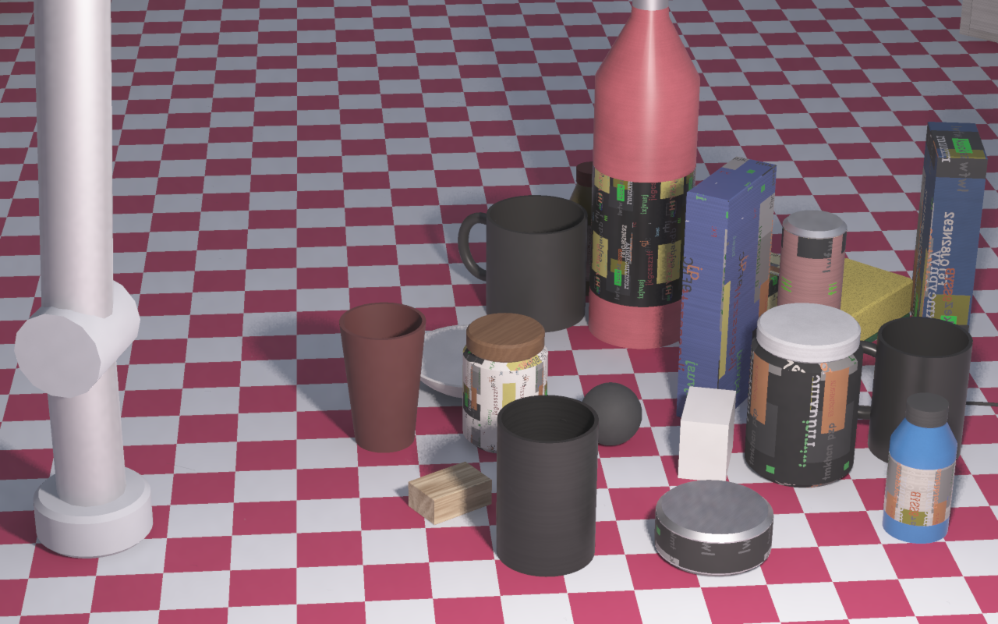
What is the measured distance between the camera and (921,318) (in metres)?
1.685

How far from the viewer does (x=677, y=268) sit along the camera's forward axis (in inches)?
72.10

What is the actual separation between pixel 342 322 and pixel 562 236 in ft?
0.879

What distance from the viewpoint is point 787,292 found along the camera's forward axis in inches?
70.02

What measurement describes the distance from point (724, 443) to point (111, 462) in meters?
0.461

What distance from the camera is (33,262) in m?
2.008

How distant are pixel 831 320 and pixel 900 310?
0.929ft

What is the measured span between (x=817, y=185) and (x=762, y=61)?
1.282 ft

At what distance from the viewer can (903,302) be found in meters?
1.888

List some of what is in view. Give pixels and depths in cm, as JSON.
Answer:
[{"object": "cup", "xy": [383, 373], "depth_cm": 164.5}, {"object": "box", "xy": [725, 276], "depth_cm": 166.7}]

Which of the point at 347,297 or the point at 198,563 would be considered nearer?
the point at 198,563

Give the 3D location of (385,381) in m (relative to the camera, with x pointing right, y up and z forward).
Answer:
(-0.088, -0.054, 1.649)

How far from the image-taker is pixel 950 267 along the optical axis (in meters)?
1.823

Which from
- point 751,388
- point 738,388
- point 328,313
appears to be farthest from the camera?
point 328,313

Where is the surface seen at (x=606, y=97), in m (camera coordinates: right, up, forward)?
(0.089, 0.177, 1.771)

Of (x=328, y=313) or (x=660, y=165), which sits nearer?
(x=660, y=165)

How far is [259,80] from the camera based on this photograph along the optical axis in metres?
2.472

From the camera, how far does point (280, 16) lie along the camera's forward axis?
2690mm
